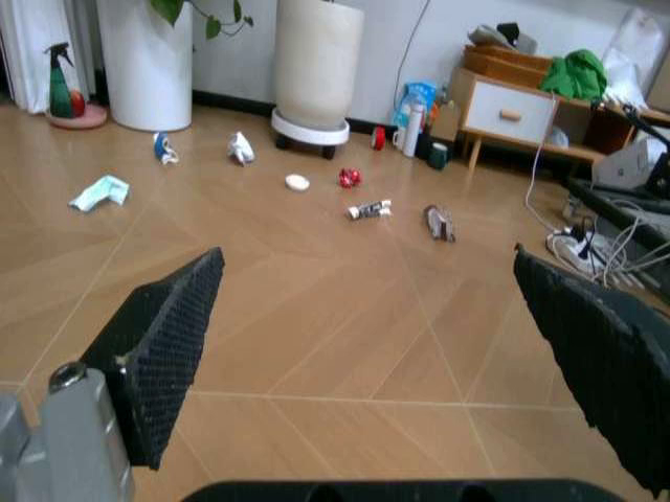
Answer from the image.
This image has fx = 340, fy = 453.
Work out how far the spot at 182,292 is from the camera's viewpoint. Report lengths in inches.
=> 3.2 in
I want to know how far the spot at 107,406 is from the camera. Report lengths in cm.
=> 5.9 cm
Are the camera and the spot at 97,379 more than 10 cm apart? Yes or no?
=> No
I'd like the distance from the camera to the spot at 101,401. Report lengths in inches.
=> 2.3 in
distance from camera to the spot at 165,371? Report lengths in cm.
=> 7.4 cm
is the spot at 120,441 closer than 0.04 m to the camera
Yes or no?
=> No
